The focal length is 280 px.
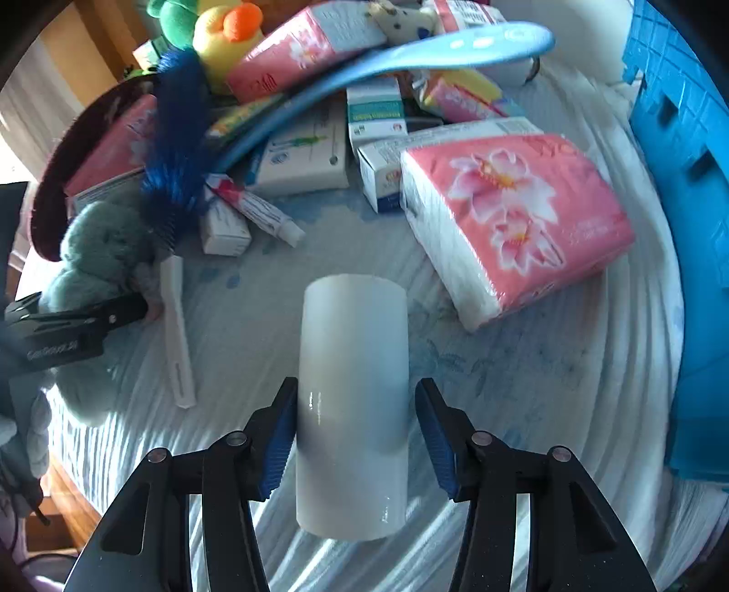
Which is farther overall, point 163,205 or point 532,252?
point 163,205

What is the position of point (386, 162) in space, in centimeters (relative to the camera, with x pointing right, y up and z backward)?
(1.4, 7.7, -13.1)

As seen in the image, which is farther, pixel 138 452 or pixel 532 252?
pixel 138 452

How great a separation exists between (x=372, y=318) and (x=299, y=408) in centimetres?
4.0

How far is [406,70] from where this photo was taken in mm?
138

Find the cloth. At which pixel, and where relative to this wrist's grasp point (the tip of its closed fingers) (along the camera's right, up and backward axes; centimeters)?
[523, 387], offset (8.0, -0.1, 1.2)

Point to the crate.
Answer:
[684, 159]

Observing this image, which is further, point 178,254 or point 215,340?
point 178,254

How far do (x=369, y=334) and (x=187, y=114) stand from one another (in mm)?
220

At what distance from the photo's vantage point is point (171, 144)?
14.4cm

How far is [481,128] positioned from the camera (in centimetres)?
13.3

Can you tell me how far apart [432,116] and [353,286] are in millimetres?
161

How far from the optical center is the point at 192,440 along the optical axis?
4.93 inches

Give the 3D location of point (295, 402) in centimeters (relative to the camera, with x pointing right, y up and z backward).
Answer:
(-2.2, -3.2, -9.4)

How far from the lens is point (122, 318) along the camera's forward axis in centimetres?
12.8

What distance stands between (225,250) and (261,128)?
0.097 m

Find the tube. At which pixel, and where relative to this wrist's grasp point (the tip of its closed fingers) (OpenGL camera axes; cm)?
(353, 401), offset (-0.3, 0.9, 4.6)

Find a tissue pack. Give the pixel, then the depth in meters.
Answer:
(515, 218), 0.092 meters

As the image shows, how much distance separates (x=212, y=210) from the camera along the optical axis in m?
0.147

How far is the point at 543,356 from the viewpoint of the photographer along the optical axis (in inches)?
4.75

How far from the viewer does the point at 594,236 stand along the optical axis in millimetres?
87
